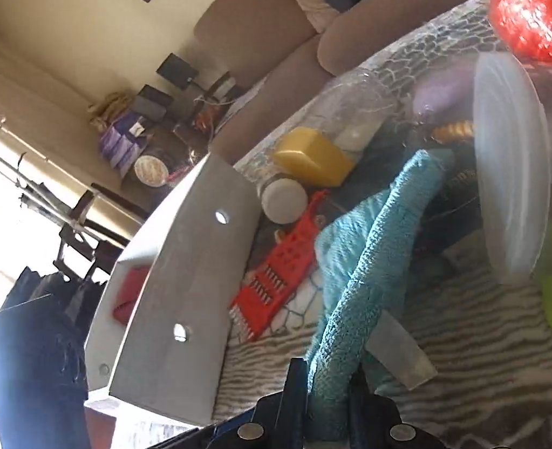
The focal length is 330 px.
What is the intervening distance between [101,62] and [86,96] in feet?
0.965

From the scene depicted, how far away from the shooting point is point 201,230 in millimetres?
372

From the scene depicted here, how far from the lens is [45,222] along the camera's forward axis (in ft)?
4.648

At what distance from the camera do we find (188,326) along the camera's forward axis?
0.309 meters

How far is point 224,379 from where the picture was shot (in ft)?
0.993

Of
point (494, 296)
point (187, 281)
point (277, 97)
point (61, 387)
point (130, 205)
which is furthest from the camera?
point (130, 205)

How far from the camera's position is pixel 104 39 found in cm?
172.9

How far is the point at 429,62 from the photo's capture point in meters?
0.366

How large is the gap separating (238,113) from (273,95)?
20.0 cm

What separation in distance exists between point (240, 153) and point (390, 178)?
1.082 m

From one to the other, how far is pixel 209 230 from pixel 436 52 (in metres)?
0.375

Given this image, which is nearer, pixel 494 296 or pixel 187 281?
pixel 494 296

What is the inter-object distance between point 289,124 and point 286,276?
414 millimetres

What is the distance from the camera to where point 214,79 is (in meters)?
1.857

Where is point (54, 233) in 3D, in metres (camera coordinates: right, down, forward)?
(-1.195, -0.007, 1.498)

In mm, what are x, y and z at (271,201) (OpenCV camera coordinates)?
(-5, -25, 355)

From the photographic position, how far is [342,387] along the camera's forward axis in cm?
9.8

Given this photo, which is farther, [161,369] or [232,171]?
[232,171]

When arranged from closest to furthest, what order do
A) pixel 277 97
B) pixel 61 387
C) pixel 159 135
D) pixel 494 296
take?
pixel 61 387, pixel 494 296, pixel 277 97, pixel 159 135

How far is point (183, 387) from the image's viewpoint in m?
0.275

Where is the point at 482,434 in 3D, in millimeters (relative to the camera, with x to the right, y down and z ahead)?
(93, 94, 107)

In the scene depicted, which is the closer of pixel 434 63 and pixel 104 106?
pixel 434 63

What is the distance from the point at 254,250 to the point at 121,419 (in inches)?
16.59
